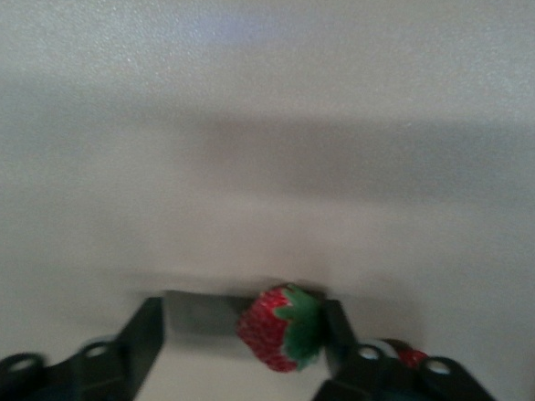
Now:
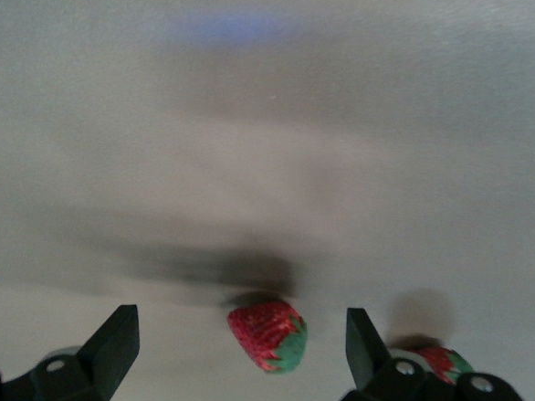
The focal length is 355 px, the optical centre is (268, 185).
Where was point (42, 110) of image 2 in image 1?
[185, 147]
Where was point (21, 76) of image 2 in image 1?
[171, 115]
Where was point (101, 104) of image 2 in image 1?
[243, 138]
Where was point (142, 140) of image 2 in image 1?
[279, 172]
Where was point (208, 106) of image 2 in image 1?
[347, 134]
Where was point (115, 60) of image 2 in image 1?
[261, 95]
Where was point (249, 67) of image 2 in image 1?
[390, 94]
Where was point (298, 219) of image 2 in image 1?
[433, 251]
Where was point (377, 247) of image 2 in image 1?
[521, 281]
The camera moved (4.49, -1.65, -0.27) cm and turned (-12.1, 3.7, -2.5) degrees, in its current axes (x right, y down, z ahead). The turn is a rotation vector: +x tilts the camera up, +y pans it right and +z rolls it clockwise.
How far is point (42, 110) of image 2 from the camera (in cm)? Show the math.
Same point in image 1: (185, 147)
Lens distortion: small
Without the rotation = (185, 147) rotated by (12.1, -3.7, 2.5) degrees = (159, 62)
Shift in x = 159 - 42 = 117 px
Pixels from centre = 159 - 268 = -109 px
Depth = (focal length · move right - pixels from centre · move ahead) / shift = (355 · 4.49 - (-109) · (-0.27)) / 117 = (1593.95 - 29.43) / 117 = 1564.52 / 117 = 13.4 cm
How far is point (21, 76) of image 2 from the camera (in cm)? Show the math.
Same point in image 1: (171, 115)
Lens distortion: small
Without the rotation = (171, 115) rotated by (12.1, -3.7, 2.5) degrees = (143, 25)
Shift in x = 143 - 21 = 122 px
Pixels from centre = 143 - 268 = -125 px
Depth = (focal length · move right - pixels from centre · move ahead) / shift = (355 · 4.49 - (-125) · (-0.27)) / 122 = (1593.95 - 33.75) / 122 = 1560.2 / 122 = 12.8 cm
